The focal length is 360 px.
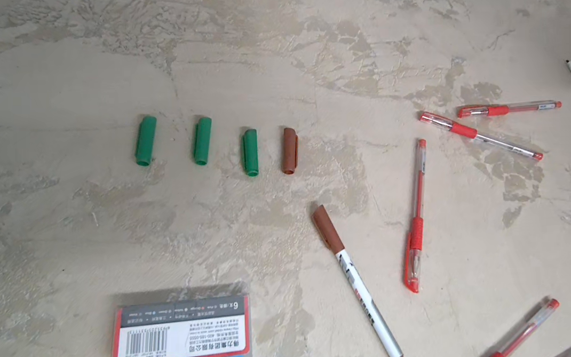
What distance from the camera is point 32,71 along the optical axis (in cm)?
35.0

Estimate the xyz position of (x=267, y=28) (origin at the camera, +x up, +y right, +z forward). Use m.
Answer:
(0.156, -0.018, 0.405)

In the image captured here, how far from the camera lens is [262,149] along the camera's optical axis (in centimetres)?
34.6

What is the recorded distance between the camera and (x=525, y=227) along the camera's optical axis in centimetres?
34.7

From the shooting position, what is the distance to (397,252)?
0.32 metres

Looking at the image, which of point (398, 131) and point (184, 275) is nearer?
point (184, 275)

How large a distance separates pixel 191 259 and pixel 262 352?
0.09 metres

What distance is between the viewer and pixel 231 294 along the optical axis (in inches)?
11.49

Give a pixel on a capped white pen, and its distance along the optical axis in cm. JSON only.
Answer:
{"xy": [360, 287], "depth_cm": 29.7}

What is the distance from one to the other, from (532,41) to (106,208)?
1.773ft

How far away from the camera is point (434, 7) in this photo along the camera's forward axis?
18.03 inches

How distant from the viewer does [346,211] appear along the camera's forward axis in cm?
33.1

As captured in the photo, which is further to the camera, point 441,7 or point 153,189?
point 441,7

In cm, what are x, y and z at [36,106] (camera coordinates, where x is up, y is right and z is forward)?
(5.8, -21.5, 33.7)

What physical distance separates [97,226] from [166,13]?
0.22m

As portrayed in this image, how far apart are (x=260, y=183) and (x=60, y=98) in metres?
0.19

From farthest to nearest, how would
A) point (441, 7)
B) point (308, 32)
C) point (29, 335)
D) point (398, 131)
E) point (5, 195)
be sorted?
point (441, 7) > point (308, 32) > point (398, 131) > point (5, 195) > point (29, 335)

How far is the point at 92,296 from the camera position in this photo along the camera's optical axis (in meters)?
0.28
